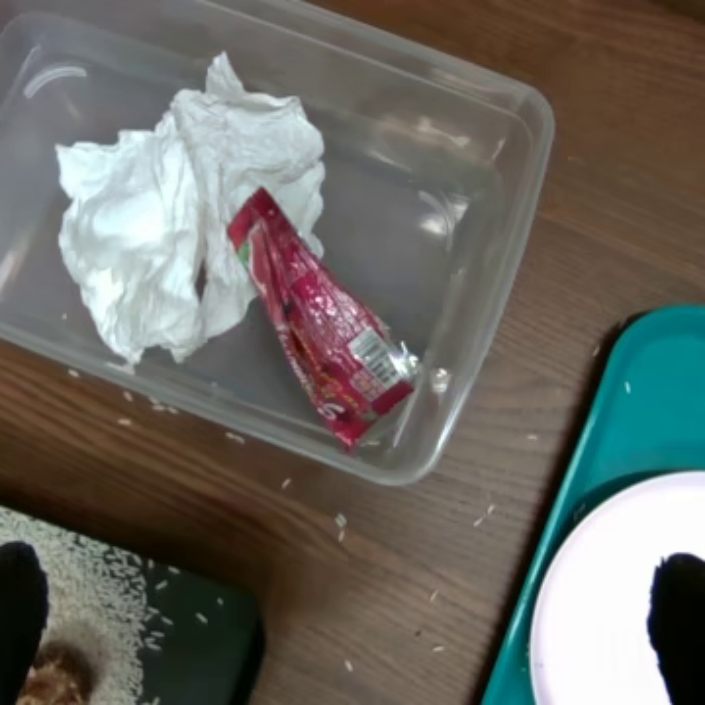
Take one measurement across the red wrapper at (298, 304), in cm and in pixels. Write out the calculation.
True size ≈ 13.1 cm
Opposite edges: (231, 222), (386, 412)
Apparent size = √((386 − 231)² + (412 − 222)²) = 245 px
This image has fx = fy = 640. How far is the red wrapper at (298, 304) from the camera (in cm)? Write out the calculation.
Distance = focal length × true size / apparent size = 640 × 13.1 / 245 = 34.2 cm
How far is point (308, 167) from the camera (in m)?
0.358
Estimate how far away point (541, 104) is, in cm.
27.7
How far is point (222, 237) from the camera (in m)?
0.344
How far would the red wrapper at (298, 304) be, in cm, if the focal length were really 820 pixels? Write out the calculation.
Distance = focal length × true size / apparent size = 820 × 13.1 / 245 = 43.8 cm
